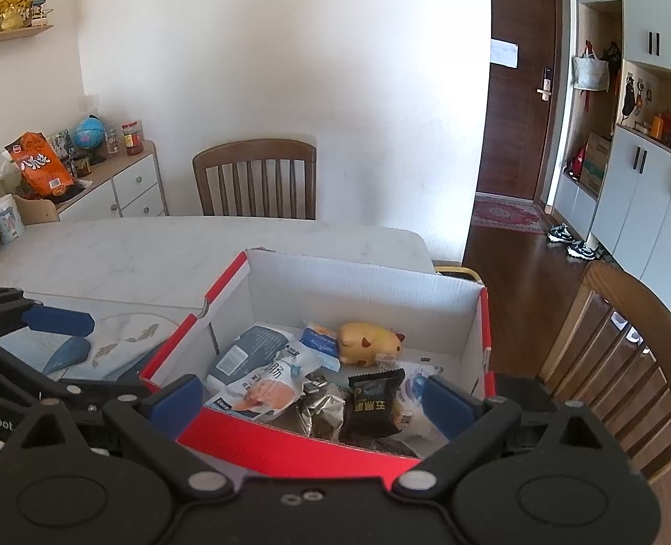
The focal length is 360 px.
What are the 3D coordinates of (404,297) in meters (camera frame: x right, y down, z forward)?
(0.078, 0.028, 0.396)

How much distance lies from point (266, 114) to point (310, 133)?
0.185 m

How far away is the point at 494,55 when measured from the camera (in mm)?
2250

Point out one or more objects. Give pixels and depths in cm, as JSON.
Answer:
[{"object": "patterned mat", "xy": [83, 347], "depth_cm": 41.2}]

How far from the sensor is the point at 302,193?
1342mm

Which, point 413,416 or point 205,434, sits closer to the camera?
point 205,434

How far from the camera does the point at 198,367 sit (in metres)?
0.330

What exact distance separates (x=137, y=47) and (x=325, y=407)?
151.2 centimetres

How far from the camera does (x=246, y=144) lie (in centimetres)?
121.7

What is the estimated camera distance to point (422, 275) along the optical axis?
0.375m

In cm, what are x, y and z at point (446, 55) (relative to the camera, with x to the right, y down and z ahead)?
(39.4, -75.9, 102.7)

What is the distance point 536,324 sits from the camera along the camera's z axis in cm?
162.7

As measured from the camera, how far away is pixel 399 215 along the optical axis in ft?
4.594

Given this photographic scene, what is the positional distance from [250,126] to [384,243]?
2.911 ft

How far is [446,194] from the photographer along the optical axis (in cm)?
132.6

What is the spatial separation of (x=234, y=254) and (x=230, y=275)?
10.04 inches

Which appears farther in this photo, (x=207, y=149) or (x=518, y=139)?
(x=518, y=139)

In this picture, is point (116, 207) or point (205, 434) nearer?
point (205, 434)
